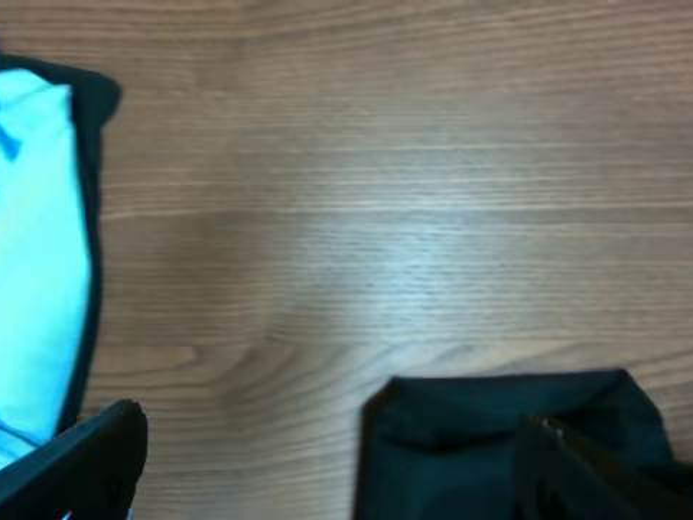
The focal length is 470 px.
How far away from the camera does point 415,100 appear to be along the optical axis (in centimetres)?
32.7

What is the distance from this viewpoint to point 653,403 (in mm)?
324

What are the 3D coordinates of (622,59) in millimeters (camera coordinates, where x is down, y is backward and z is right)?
(-143, -339, 198)

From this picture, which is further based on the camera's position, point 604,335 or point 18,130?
point 604,335

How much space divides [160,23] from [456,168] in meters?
0.23

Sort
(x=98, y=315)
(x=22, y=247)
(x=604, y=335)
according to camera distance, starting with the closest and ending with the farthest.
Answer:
(x=22, y=247) → (x=98, y=315) → (x=604, y=335)

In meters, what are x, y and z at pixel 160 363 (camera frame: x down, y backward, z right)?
(0.069, -0.307, -0.123)

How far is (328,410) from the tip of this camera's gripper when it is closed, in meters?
0.23

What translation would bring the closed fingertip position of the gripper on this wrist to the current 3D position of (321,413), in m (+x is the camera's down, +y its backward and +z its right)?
(0.069, -0.219, -0.013)

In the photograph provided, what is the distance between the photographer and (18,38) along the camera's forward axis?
0.31 meters

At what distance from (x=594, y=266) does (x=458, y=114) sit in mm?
142

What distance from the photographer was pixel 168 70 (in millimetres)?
315

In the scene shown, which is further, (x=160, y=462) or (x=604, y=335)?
(x=604, y=335)

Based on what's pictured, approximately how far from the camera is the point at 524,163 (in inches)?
13.02

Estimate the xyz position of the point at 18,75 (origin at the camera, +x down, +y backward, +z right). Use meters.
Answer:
(-0.117, -0.288, -0.208)

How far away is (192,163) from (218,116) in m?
0.04

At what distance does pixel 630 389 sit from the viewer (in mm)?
325

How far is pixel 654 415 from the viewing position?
0.32 metres

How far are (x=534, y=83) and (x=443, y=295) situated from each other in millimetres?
163

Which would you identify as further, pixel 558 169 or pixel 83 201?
pixel 558 169

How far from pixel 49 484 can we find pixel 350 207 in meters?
0.27

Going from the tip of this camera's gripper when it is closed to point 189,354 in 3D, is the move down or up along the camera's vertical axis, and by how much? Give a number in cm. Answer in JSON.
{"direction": "down", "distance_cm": 2.9}

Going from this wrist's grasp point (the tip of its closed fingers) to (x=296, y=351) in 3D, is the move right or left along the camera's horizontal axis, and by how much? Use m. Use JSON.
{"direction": "left", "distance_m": 0.030}

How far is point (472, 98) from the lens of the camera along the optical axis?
0.33 meters

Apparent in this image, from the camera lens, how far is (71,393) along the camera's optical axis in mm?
288

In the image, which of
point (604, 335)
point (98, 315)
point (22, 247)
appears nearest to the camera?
point (22, 247)

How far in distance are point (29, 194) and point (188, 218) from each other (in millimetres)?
94
